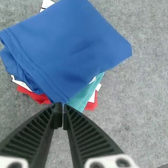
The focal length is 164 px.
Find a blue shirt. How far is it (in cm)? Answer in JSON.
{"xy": [66, 55], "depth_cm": 24.6}
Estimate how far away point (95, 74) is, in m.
0.243
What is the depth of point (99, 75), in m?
0.274
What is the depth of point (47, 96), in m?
0.221
